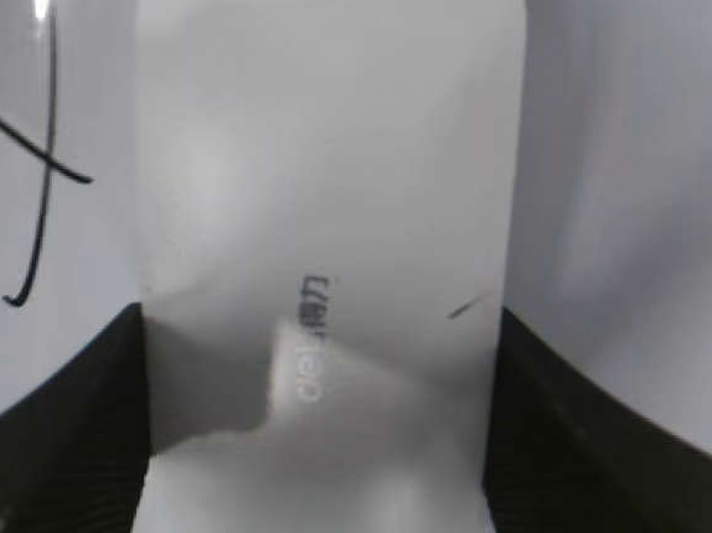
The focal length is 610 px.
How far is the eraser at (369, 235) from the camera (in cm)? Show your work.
Real size ≈ 5.8 cm
Edges: (144, 234), (508, 236)
Apparent size = √((508 − 144)² + (236 − 234)²) = 364 px
Distance = focal length × real size / apparent size = 610 × 5.8 / 364 = 9.7 cm
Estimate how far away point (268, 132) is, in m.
0.092
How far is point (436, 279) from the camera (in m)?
0.095
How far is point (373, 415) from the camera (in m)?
0.100
